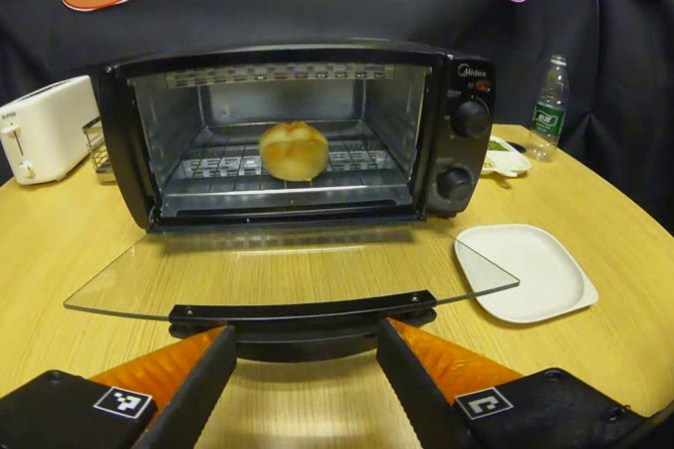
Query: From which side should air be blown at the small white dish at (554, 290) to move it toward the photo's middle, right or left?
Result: right
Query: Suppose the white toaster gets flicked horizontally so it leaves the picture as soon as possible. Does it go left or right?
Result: left
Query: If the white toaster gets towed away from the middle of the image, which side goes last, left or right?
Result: right
